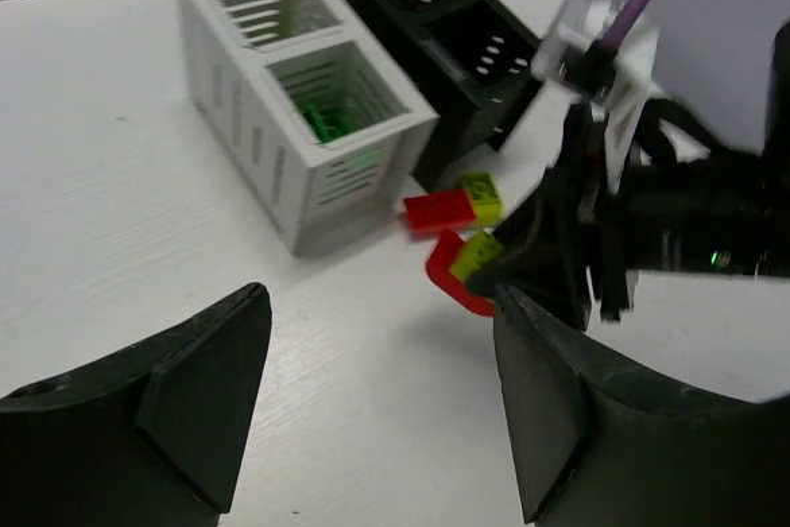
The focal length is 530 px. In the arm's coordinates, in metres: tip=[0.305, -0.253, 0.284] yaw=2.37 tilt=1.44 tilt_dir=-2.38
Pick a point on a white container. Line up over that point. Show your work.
White container: pixel (310, 42)
Spot straight below the gripper: (288, 451)
Gap right in the picture: about -0.027 m, ignoring height (the point only appears right of the landing spot because of the viewpoint)
Gap up in the picture: about 0.254 m
Picture right, in the arm's axes = (cos(yaw), sin(yaw)) = (cos(2.37), sin(2.37)) = (-0.717, 0.697)
Picture up, in the arm's axes = (-sin(yaw), cos(yaw)) = (-0.697, -0.717)
Move = gap right * picture right + gap up * picture up = -0.027 * (-0.717, 0.697) + 0.254 * (-0.697, -0.717) = (-0.158, -0.201) m
New position = tip + move = (0.305, -0.253) + (-0.158, -0.201) = (0.147, -0.454) m
Distance to move = sqrt((-0.158)^2 + (-0.201)^2) = 0.256 m
Already lined up (within 0.02 m)? 0.256 >= 0.02, so no
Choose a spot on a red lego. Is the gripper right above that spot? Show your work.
Red lego: pixel (445, 210)
Spot straight below the gripper: (288, 451)
Gap right in the picture: about 0.114 m
Gap up in the picture: about 0.206 m
Picture right, in the arm's axes = (cos(yaw), sin(yaw)) = (cos(2.37), sin(2.37)) = (-0.717, 0.697)
Picture up, in the arm's axes = (-sin(yaw), cos(yaw)) = (-0.697, -0.717)
Move = gap right * picture right + gap up * picture up = 0.114 * (-0.717, 0.697) + 0.206 * (-0.697, -0.717) = (-0.225, -0.068) m
New position = tip + move = (0.305, -0.253) + (-0.225, -0.068) = (0.080, -0.321) m
Distance to move = sqrt((-0.225)^2 + (-0.068)^2) = 0.235 m
Lined up (within 0.02 m)? 0.235 >= 0.02, so no
